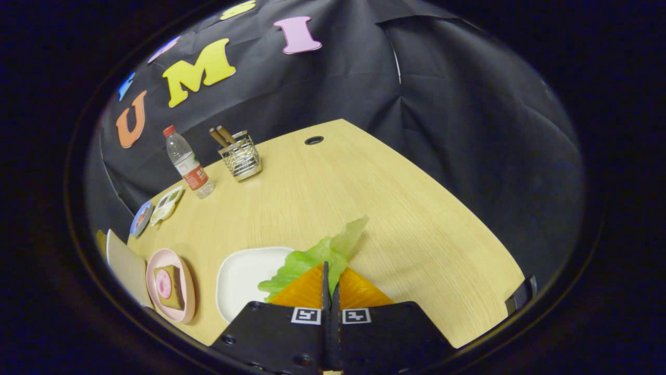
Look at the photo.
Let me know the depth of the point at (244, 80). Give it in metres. That's 0.458 metres.
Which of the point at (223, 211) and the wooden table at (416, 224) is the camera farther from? The point at (223, 211) lies farther out.
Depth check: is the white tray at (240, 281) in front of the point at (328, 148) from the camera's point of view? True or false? true
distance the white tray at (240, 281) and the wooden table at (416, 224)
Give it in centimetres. That's roughly 25.2 centimetres.
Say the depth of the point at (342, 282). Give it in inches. Close to 4.3 inches.
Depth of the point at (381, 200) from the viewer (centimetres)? Its depth is about 24.7 centimetres.
